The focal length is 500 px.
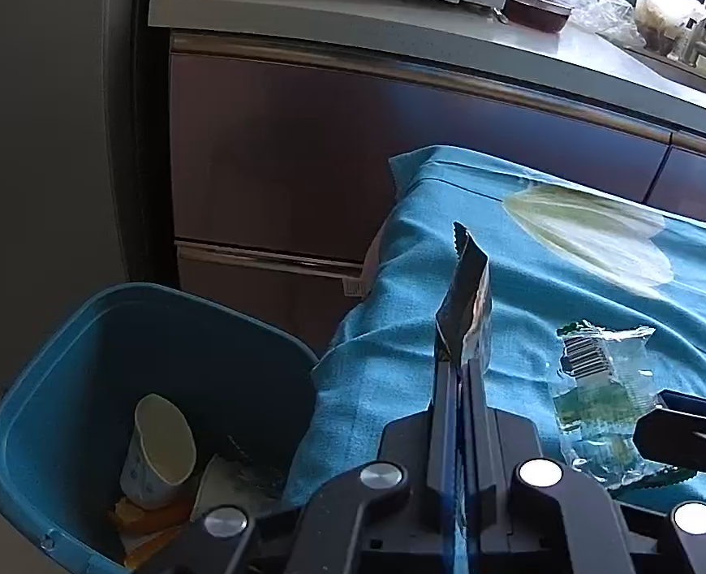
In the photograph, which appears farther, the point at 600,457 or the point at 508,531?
the point at 600,457

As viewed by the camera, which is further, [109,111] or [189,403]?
[109,111]

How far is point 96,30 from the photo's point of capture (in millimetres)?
449

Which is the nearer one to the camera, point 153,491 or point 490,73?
point 153,491

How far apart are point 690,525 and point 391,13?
2.076 ft

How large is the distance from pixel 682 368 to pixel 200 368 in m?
0.341

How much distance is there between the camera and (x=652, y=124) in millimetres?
590

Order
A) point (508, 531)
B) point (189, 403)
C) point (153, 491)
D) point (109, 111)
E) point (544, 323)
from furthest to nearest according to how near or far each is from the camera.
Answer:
point (109, 111) > point (189, 403) > point (153, 491) > point (544, 323) > point (508, 531)

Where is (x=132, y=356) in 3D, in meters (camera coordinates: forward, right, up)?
(0.360, -0.173, -0.055)

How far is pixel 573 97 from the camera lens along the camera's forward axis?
579 mm

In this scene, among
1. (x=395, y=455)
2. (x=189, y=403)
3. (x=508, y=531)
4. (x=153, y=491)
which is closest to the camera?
(x=508, y=531)

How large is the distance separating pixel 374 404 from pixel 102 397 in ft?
0.776

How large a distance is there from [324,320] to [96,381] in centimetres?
52.9

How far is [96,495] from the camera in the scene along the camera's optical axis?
0.349m

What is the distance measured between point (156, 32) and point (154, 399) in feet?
1.549

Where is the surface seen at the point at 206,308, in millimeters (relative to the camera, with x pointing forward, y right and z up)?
(335, -101, -16)

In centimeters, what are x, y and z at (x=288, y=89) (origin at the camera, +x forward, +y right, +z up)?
(58.8, -8.7, 24.1)

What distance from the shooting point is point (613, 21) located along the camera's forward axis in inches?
33.58

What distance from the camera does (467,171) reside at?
422mm

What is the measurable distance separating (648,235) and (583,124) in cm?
27.3

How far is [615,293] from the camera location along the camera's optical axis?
31.8 centimetres

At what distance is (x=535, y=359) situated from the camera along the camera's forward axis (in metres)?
0.268

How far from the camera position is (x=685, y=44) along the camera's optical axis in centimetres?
89.8
